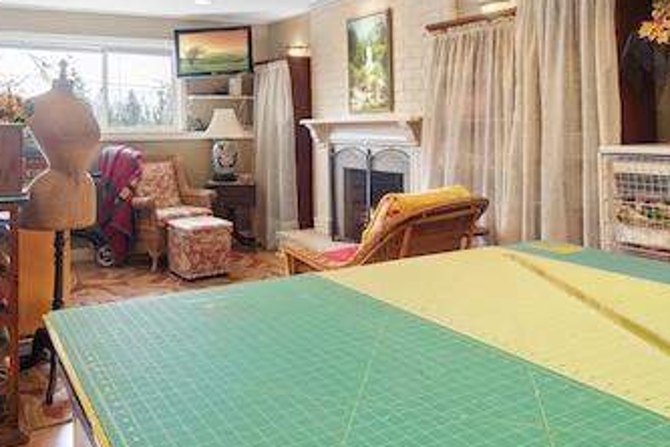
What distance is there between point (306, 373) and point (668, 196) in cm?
232

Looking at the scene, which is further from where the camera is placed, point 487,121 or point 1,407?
point 487,121

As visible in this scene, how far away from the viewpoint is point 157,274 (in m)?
4.81

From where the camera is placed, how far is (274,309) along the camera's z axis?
3.89 feet

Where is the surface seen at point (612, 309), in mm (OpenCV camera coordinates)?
(508, 150, 1203)

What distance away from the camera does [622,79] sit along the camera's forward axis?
2.97 metres

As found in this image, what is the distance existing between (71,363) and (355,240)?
4352 mm

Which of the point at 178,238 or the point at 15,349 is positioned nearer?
the point at 15,349

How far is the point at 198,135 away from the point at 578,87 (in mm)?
3825

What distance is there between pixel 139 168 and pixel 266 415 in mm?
4613

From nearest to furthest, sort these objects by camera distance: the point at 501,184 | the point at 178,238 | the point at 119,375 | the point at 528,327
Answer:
1. the point at 119,375
2. the point at 528,327
3. the point at 501,184
4. the point at 178,238

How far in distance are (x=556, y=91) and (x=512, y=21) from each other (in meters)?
0.59

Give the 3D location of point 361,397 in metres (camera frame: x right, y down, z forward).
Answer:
(0.03, 0.22, 0.82)

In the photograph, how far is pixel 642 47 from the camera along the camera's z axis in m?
2.85

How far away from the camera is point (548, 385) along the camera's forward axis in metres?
0.87

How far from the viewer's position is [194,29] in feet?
18.3

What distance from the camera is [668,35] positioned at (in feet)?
8.65

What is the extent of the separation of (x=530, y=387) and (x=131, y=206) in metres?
4.60

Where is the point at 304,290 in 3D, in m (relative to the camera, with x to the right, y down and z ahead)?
(-0.07, 0.14, 1.32)

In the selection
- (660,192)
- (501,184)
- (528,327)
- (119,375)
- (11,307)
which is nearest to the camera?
(119,375)

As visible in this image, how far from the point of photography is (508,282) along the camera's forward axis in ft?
4.57

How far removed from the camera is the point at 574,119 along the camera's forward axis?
3.16 meters

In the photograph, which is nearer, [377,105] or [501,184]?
[501,184]
